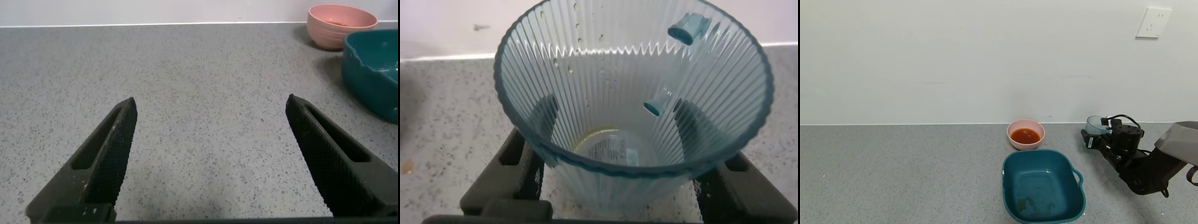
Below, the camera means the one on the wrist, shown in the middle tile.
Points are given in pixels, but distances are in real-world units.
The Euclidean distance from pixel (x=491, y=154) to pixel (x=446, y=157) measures 0.04 m.
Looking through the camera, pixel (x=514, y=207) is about 0.06 m away.
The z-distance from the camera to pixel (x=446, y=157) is 0.18 m.
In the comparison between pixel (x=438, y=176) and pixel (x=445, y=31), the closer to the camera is pixel (x=438, y=176).
